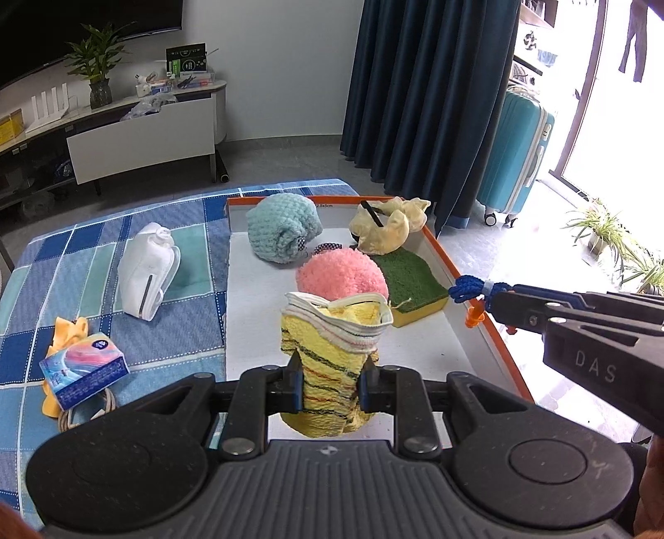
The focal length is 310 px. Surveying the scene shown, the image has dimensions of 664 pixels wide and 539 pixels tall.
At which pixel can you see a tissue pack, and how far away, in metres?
(83, 370), 0.174 metres

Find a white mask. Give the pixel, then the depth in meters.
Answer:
[147, 270], 0.266 meters

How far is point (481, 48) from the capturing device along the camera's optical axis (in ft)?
2.278

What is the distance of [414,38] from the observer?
3.080 feet

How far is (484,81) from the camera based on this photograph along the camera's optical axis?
0.734m

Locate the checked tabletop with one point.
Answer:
[62,257]

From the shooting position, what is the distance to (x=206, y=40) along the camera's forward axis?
1.043m

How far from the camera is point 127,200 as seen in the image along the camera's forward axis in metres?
1.127

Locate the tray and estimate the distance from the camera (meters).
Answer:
(443,345), 0.282 meters

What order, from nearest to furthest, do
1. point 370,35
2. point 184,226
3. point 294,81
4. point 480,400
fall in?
1. point 480,400
2. point 184,226
3. point 370,35
4. point 294,81

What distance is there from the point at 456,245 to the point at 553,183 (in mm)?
1777

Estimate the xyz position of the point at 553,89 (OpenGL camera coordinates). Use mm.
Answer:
(1642, 1431, -1493)

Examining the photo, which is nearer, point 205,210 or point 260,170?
point 205,210

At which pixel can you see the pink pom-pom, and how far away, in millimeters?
[342, 276], 249 millimeters

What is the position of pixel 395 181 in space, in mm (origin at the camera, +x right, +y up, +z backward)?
(285, 452, -1301)

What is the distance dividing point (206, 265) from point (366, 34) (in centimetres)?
148.1

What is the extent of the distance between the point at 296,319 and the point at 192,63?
1.514 metres

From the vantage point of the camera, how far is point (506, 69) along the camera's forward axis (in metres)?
0.700

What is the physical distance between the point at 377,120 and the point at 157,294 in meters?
1.407

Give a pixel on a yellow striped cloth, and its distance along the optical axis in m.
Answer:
(332,344), 0.118 m

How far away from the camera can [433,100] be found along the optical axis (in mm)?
966

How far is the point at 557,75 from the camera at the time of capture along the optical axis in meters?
1.532

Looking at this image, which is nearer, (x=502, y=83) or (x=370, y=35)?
(x=502, y=83)
